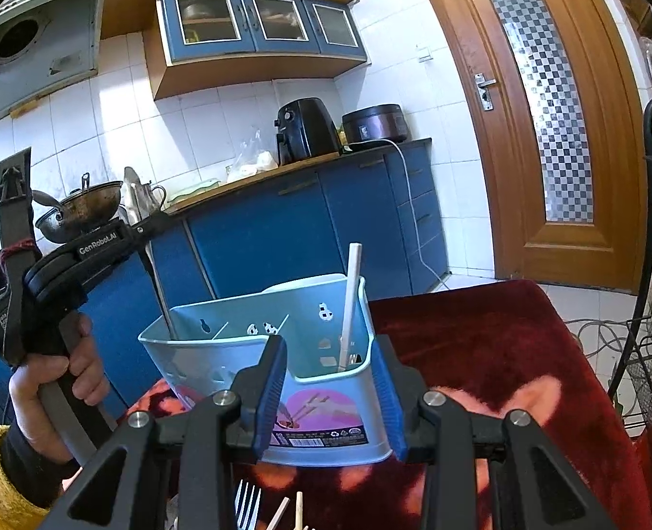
Report the depth value at the dark red cloth seen at (495, 348). Answer in a sentence.
=> The camera is 27.3 centimeters from the dark red cloth seen at (495, 348).
Report the depth value at the spot at pixel (537, 356). Answer in a sentence.
=> The camera is 23.5 centimeters from the spot at pixel (537, 356).
Report the depth value at the white stick seen at (350, 305). Answer in a sentence.
=> The camera is 19.9 centimeters from the white stick seen at (350, 305).
Report the depth value at the light-blue utensil holder seen at (211, 324). Answer in a sentence.
=> The camera is 25.4 centimeters from the light-blue utensil holder seen at (211, 324).
Report the depth value at the spot at pixel (319, 89). Answer in a sentence.
=> The camera is 153.8 centimeters from the spot at pixel (319, 89).
Report the depth value at the spot at pixel (305, 227). Answer in a sentence.
=> The camera is 94.1 centimeters from the spot at pixel (305, 227).
